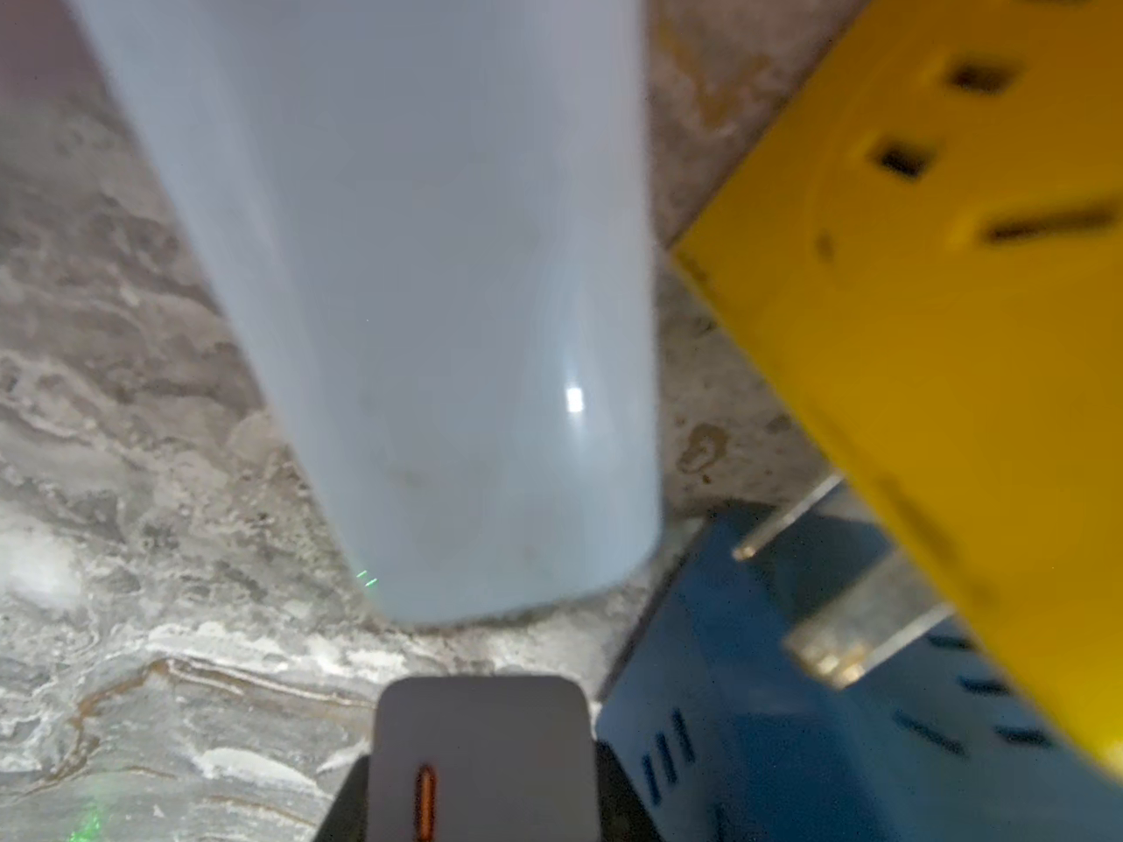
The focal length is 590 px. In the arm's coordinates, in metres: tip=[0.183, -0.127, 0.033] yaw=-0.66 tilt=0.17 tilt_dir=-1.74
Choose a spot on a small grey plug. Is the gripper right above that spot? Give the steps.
Small grey plug: at (478, 775)
Going straight down, the gripper lands at: (472, 640)
Error right in the picture ≈ -0.001 m
Error up in the picture ≈ 0.026 m (as if seen from straight overhead; perspective puts the point's pixel below the landing spot)
Picture right, in the arm's axes = (cos(yaw), sin(yaw)) = (cos(-0.66), sin(-0.66)) = (0.790, -0.613)
Picture up, in the arm's axes = (-sin(yaw), cos(yaw)) = (0.613, 0.790)
Move = error right · picture right + error up · picture up = -0.001 · (0.790, -0.613) + 0.026 · (0.613, 0.790) = (0.015, 0.021) m
New position = tip + move = (0.183, -0.127) + (0.015, 0.021) = (0.198, -0.106) m
Distance to move = √(0.015² + 0.021²) = 0.026 m
Lined up (within 0.02 m)? 0.026 ≥ 0.02, so no
